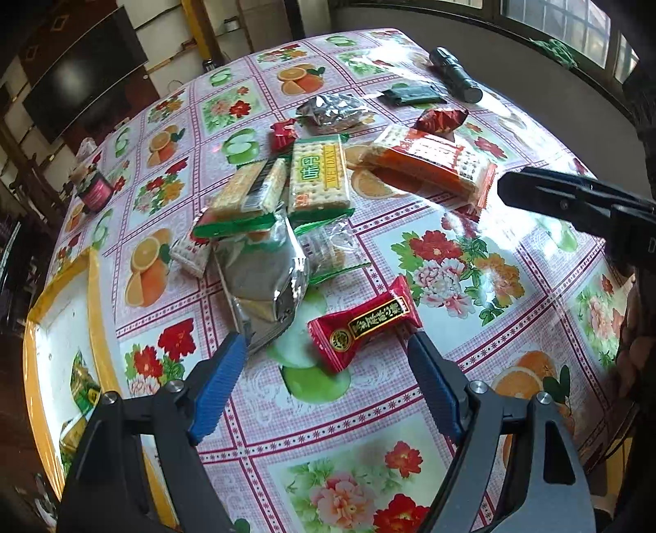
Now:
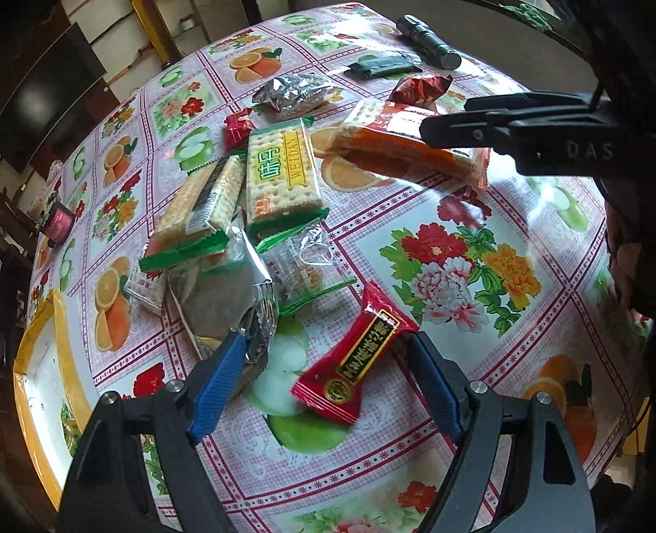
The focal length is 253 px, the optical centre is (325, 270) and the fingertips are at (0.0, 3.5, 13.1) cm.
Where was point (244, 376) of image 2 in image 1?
[270, 333]
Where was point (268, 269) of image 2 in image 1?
[302, 249]
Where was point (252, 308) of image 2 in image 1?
[288, 276]
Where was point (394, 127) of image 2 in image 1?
[414, 151]
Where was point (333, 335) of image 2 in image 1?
[347, 305]
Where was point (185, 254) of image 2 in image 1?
[238, 227]
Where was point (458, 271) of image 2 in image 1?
[453, 269]
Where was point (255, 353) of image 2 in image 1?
[283, 315]
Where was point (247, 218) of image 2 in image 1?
[289, 208]
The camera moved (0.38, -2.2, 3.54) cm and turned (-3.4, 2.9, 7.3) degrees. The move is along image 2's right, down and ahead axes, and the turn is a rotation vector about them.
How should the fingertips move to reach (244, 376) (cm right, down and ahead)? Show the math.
Same point in image 1: (270, 333)
Lens distortion: too large to triangulate
Depth by eye ≈ 11.6 cm
Right of the camera ≈ -4.1 cm
Down from the camera ≈ 5.4 cm
From the fingertips = (right, down, depth) − fingertips = (-4.1, 5.4, 11.6) − (0.0, 3.5, 13.1) = (-4.1, 1.9, -1.5) cm
Between the fingers? maybe
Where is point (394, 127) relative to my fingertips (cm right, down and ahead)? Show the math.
Same point in image 1: (414, 151)
Lens distortion: too large to triangulate
Depth by eye ≈ 15.7 cm
Right of the camera ≈ 5.0 cm
Down from the camera ≈ -10.3 cm
From the fingertips = (right, down, depth) − fingertips = (5.0, -10.3, 15.7) − (0.0, 3.5, 13.1) = (5.0, -13.8, 2.6) cm
Between the fingers? no
